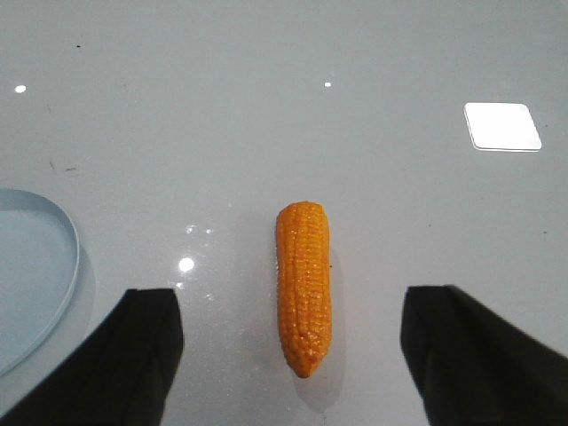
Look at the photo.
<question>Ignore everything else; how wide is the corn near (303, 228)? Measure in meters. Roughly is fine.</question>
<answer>I'd estimate 0.04 m.</answer>
